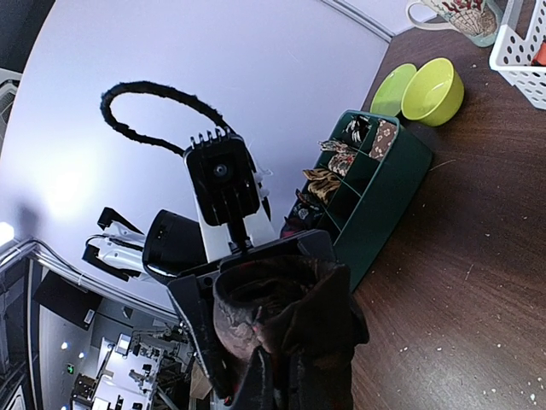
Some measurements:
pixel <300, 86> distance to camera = 72.4 cm
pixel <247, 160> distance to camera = 16.8 cm
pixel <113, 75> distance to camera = 62.7 cm
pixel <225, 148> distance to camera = 16.1 cm
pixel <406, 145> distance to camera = 35.6 cm
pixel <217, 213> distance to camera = 17.6 cm
